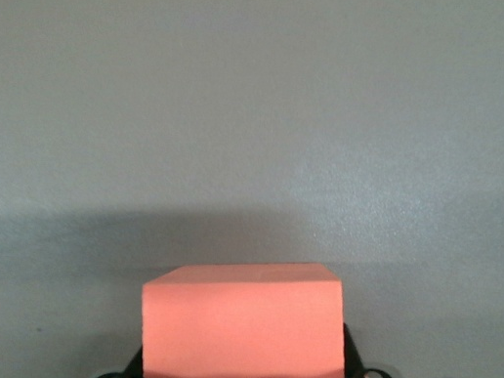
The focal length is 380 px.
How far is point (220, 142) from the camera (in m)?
0.174
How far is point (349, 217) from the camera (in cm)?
17.4
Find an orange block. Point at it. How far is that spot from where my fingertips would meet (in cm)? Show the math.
Where the fingertips would meet: at (252, 337), depth ≈ 16.4 cm
Orange block: at (242, 340), depth ≈ 11.3 cm
Ahead = object depth − fingertip depth = 11.3 − 16.4 = -5.1 cm
Right of the fingertips ≈ 0.1 cm
Down from the fingertips ≈ -1.8 cm
Straight-line distance = √(ahead² + right² + down²) = √((-5.1)² + 0.1² + (-1.8)²) = 5.4 cm
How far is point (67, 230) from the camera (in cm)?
17.1
